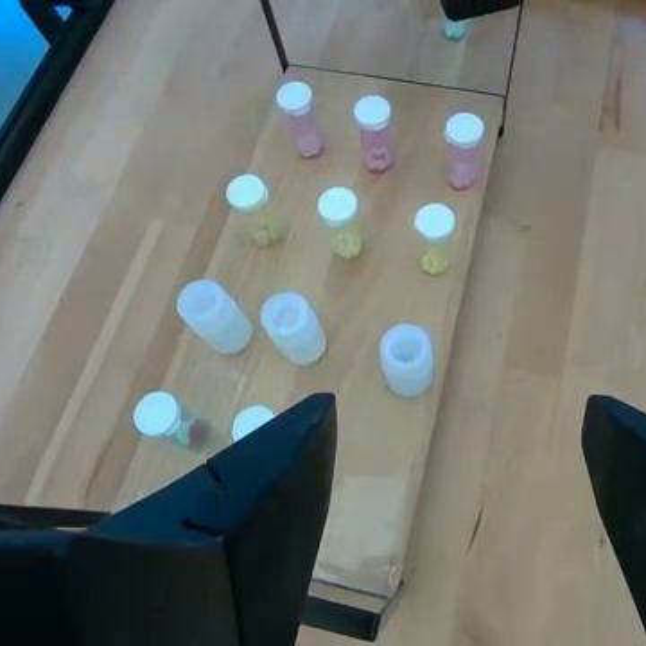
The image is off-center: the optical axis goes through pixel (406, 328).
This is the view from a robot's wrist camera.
(1) How far and in which direction is the white bottle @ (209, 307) from the gripper's fingertips? Give it as x, y, z in centimetres using camera axes x forward, y right, z up.
Solution: 26.2, -13.7, 3.2
